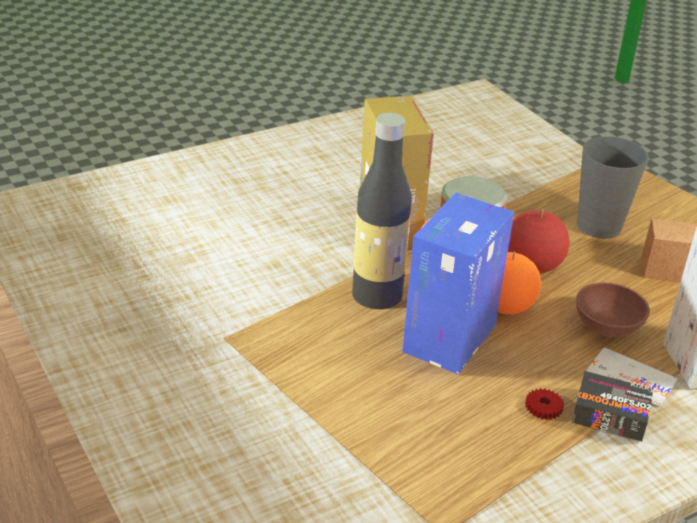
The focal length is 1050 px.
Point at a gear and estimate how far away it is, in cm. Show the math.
Position in the image: (541, 409)
Edges: (525, 398), (562, 409)
Span in pixels = √((562 − 525)² + (409 − 398)²) = 39 px
Actual span ≈ 3.9 cm
Distance from the camera = focal length × actual span ÷ span in pixels = 1050 × 3.9 ÷ 39 = 105.0 cm
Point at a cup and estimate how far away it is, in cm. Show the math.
Position in the image: (608, 184)
Edges: (585, 233), (621, 138)
Span in pixels = √((621 − 585)² + (233 − 138)²) = 102 px
Actual span ≈ 12.9 cm
Distance from the camera = focal length × actual span ÷ span in pixels = 1050 × 12.9 ÷ 102 = 132.8 cm
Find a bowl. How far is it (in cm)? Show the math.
Position in the image: (611, 309)
Edges: (577, 310), (649, 310)
Span in pixels = 649 − 577 = 72 px
Actual span ≈ 8.5 cm
Distance from the camera = focal length × actual span ÷ span in pixels = 1050 × 8.5 ÷ 72 = 124.0 cm
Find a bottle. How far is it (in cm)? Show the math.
Position in the image: (382, 221)
Edges: (357, 208), (410, 213)
Span in pixels = √((410 − 357)² + (213 − 208)²) = 53 px
Actual span ≈ 5.9 cm
Distance from the camera = focal length × actual span ÷ span in pixels = 1050 × 5.9 ÷ 53 = 116.9 cm
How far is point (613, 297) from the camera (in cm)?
122.3
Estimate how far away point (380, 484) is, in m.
1.00
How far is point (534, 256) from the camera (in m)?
1.24
